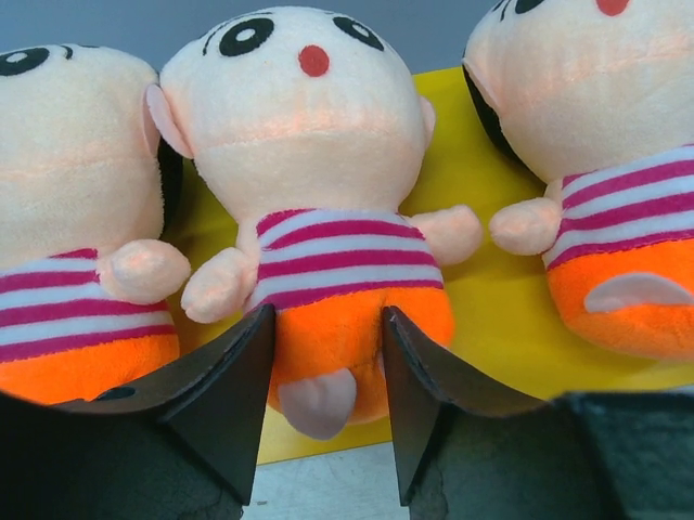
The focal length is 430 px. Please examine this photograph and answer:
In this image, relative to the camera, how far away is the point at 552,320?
202 mm

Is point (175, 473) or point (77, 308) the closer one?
point (175, 473)

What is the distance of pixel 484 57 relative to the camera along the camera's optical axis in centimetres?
18.5

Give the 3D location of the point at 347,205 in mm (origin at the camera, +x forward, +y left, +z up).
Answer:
(160, -1, 22)

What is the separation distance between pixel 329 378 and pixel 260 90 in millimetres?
102

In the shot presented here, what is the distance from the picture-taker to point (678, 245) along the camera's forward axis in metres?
0.14

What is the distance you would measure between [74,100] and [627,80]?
19.5cm

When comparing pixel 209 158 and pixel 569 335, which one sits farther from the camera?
pixel 569 335

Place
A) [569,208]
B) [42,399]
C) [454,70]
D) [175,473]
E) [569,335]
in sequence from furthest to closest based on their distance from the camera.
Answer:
1. [454,70]
2. [569,335]
3. [569,208]
4. [42,399]
5. [175,473]

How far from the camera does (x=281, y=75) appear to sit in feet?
0.49

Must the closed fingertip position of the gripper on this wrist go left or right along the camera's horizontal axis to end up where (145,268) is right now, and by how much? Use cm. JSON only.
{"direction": "left", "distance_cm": 6.4}

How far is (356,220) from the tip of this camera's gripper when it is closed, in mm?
35

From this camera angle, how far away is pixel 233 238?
0.750 feet

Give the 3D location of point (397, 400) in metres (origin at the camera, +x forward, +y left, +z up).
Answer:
(0.116, -0.014, -0.037)

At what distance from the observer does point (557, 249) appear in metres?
0.17

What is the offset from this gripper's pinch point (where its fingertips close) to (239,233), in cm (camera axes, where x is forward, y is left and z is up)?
(1.4, 3.5, 2.9)

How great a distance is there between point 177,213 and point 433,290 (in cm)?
15.4

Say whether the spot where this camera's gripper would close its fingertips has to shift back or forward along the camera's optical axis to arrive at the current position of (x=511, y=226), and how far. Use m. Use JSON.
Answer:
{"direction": "forward", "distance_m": 0.020}

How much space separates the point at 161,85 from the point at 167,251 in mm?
72

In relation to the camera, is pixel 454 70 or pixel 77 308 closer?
pixel 77 308

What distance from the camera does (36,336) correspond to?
0.14m

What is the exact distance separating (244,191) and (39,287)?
0.08 m

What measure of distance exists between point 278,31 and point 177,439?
0.14 metres

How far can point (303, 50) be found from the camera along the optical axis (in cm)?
15.1

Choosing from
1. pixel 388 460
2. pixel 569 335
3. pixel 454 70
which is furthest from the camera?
pixel 388 460

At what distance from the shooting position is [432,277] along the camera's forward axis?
0.16 meters

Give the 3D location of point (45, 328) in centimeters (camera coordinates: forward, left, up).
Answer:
(14.5, 10.3, -2.2)
